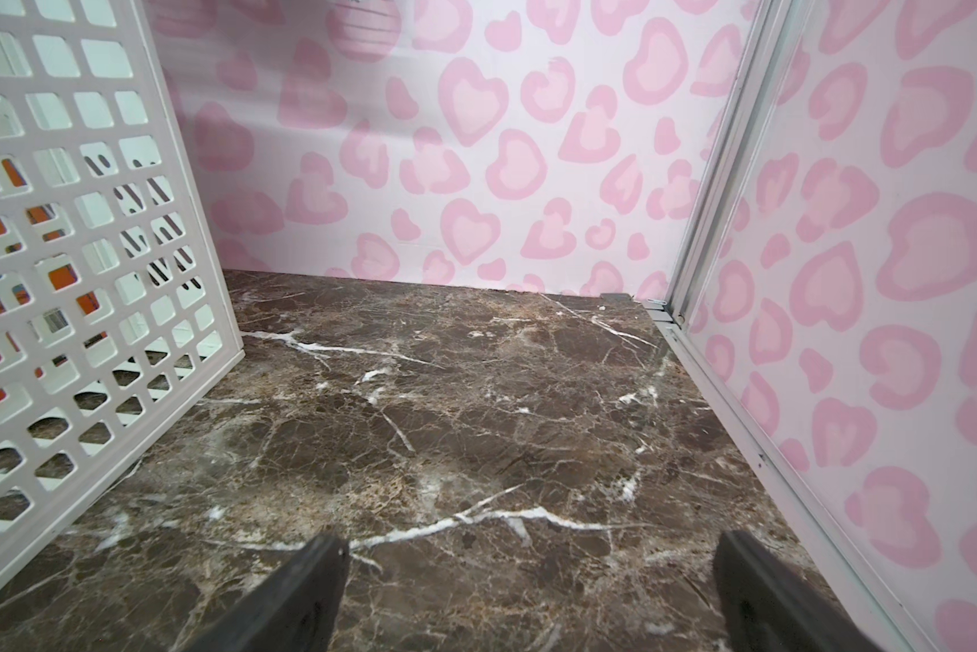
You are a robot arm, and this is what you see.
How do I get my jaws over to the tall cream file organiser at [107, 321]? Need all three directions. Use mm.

228 millimetres left, 1 millimetre up and 125 millimetres forward in the gripper frame.

